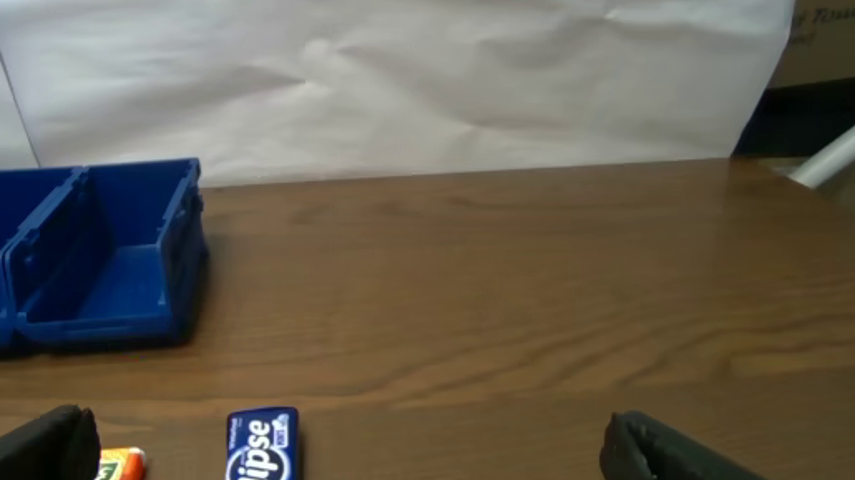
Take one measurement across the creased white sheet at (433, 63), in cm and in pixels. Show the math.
Actual span: about 79.9 cm
Opposite edges: (9, 63), (776, 63)
Span in the image = 776 - 9 = 767 px
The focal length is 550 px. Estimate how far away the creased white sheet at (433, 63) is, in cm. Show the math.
Distance from the camera = focal length * actual span / span in the image = 550 * 79.9 / 767 = 57.3 cm
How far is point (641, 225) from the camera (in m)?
0.516
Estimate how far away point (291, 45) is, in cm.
54.1
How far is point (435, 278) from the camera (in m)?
0.444
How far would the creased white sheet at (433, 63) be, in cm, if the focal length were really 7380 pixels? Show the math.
Distance from the camera = focal length * actual span / span in the image = 7380 * 79.9 / 767 = 768.8 cm
